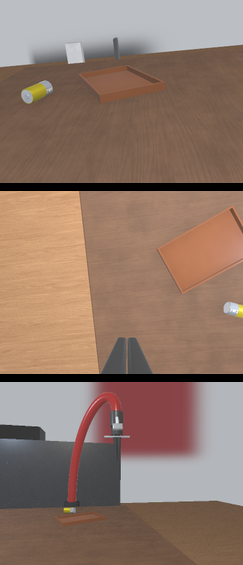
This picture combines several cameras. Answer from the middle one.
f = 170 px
<question>To point the jaws dead-on at the tray at (204, 250), how much should they move horizontally and vertically in the tool frame?</question>
<answer>That's 6.5 in to the right and 4.0 in up.</answer>
<question>Tell me how far the end effector's fingertips are from the battery at (233, 309).</question>
<answer>The fingertips are 12.1 in from the battery at (233, 309).</answer>
<question>Along the approach axis only, how far from the fingertips to the tray at (204, 250)?</question>
<answer>Approx. 9.7 in.</answer>
